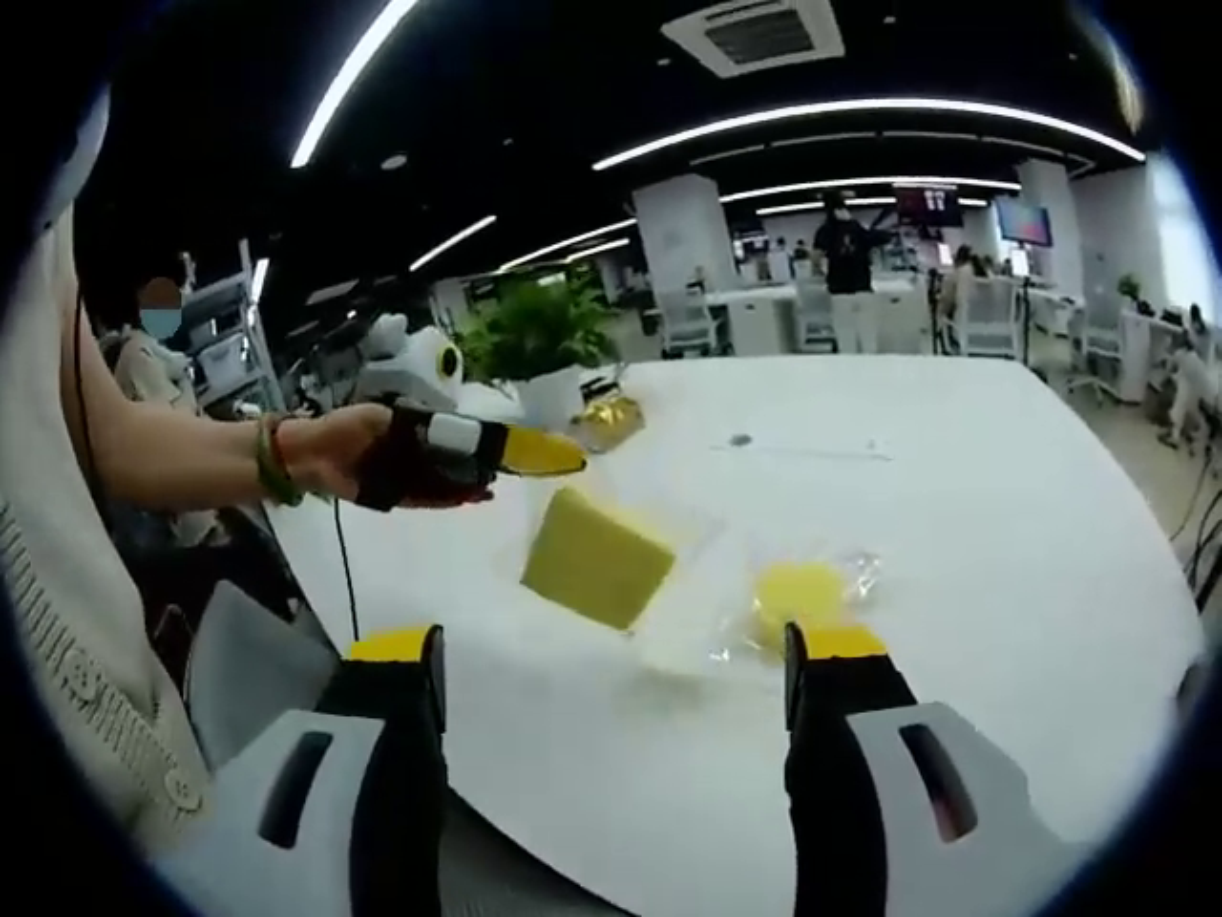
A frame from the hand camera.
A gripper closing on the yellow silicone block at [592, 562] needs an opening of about 8.1 centimeters.
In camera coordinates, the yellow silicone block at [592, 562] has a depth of 24.2 centimeters.
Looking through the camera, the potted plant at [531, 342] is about 81.2 centimeters away.
